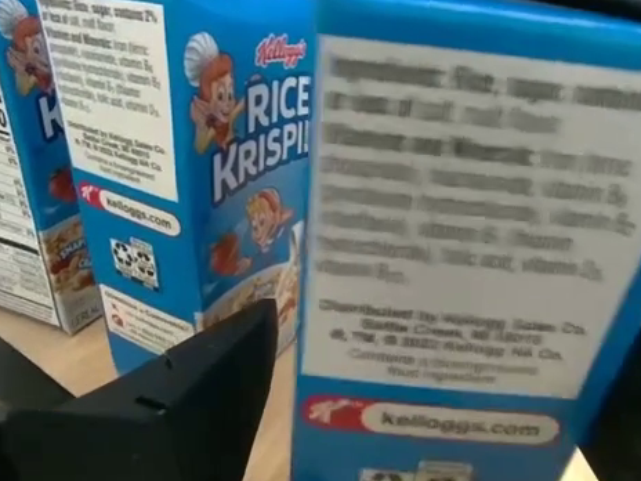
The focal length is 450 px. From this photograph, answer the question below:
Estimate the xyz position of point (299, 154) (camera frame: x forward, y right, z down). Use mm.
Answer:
(133, -6, -25)

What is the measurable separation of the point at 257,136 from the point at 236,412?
0.066m

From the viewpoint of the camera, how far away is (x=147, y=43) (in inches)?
3.62

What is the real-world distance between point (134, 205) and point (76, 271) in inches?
2.72

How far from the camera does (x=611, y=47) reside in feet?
0.134

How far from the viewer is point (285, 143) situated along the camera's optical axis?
12.6cm

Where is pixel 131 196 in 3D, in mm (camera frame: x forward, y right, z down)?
(113, -46, -11)

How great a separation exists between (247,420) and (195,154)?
0.189 feet

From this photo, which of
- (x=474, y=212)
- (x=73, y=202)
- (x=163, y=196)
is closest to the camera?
(x=474, y=212)

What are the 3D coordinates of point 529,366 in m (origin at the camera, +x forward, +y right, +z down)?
(0.061, 0.030, 0.018)

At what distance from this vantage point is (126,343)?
0.477ft

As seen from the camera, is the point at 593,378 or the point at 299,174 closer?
the point at 593,378

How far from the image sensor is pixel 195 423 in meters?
0.069

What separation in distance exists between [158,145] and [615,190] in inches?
3.50

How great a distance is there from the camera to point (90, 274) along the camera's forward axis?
0.558 ft

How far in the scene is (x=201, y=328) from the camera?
0.124 meters

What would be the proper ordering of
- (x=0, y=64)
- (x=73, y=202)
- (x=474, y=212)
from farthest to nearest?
(x=73, y=202), (x=0, y=64), (x=474, y=212)

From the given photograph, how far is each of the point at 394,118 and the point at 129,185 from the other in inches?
3.34

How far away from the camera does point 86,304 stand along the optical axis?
0.173 m

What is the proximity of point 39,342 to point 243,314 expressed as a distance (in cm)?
11.3

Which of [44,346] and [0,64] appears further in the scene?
[44,346]

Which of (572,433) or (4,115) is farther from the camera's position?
(4,115)

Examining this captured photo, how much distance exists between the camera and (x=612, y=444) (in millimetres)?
71
